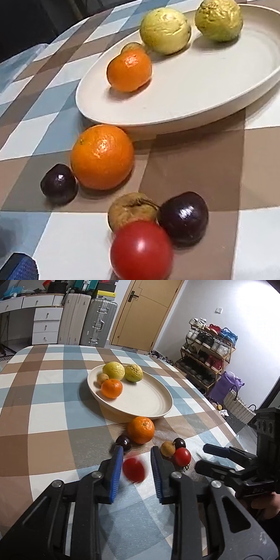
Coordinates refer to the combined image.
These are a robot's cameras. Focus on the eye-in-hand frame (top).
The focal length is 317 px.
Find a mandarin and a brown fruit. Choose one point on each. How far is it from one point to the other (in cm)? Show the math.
Mandarin: at (129, 70), depth ≈ 25.9 cm
Brown fruit: at (131, 210), depth ≈ 16.0 cm
Offset in the image plane ≈ 10.7 cm
Depth offset = 25.9 - 16.0 = 9.9 cm
Distance = sqrt(offset in the image plane^2 + depth offset^2) = sqrt(10.7^2 + 9.9^2) = 14.6 cm
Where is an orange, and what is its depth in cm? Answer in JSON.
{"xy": [102, 155], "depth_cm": 18.7}
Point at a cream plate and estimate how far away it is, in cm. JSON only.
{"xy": [243, 94], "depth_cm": 18.3}
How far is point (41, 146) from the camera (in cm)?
28.6
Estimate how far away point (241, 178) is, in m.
0.176
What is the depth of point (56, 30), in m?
1.897
